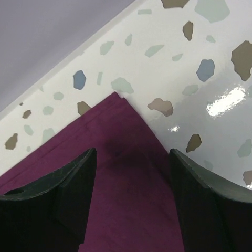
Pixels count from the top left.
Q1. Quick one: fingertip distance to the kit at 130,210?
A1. Around 5.0 cm, I'd say.

